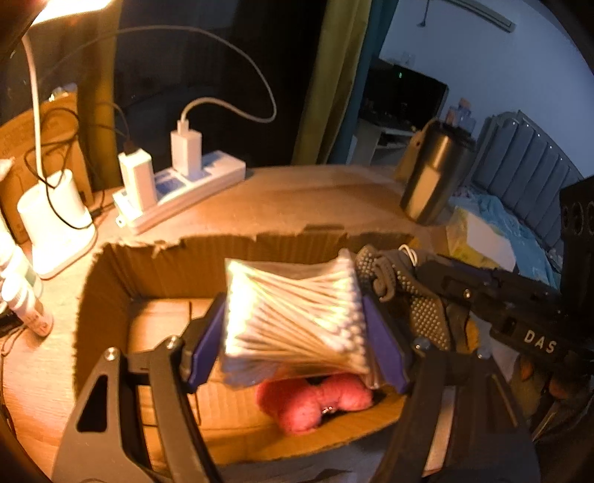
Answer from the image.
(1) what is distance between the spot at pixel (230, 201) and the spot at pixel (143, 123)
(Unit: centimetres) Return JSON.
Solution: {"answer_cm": 41}
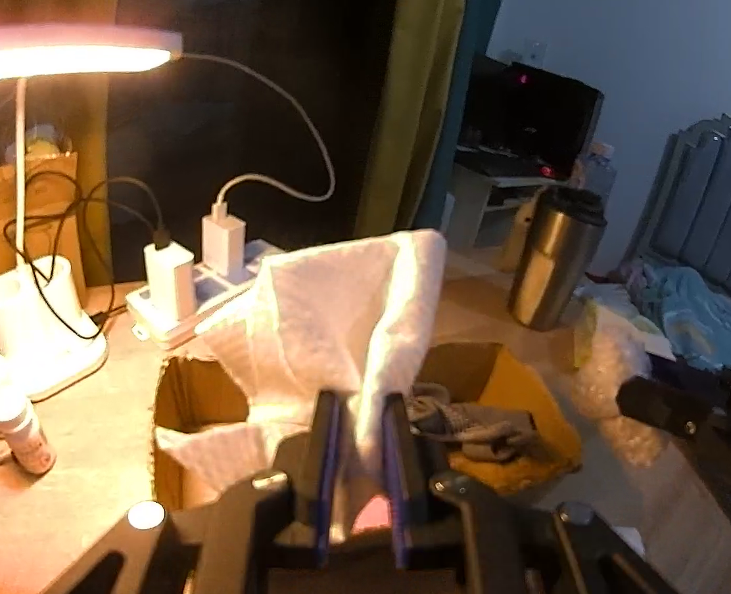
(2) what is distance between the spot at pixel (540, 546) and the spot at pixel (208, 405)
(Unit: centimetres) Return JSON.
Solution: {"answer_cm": 25}
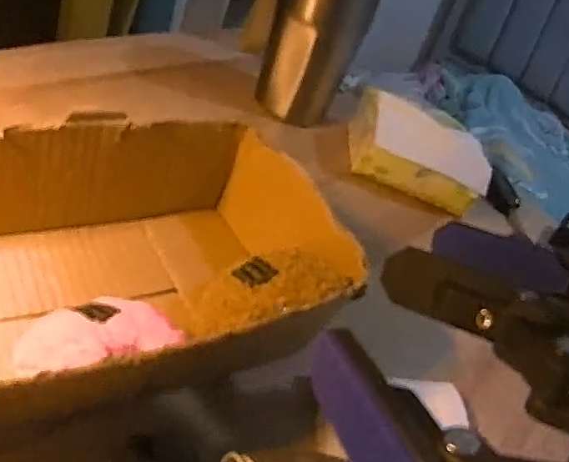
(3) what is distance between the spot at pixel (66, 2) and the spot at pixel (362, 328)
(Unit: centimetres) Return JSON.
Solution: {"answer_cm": 84}
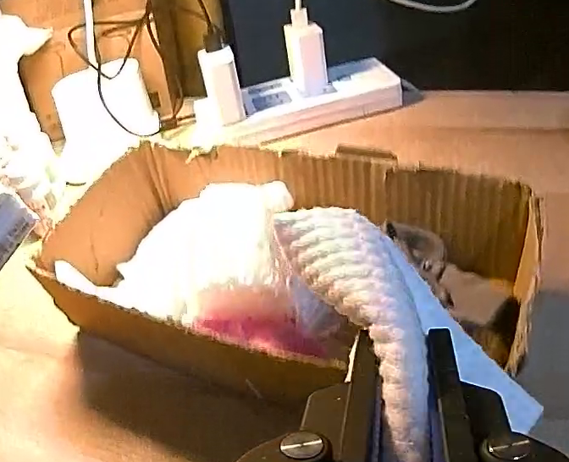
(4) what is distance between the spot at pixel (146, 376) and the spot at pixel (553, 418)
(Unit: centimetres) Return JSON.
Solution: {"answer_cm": 22}
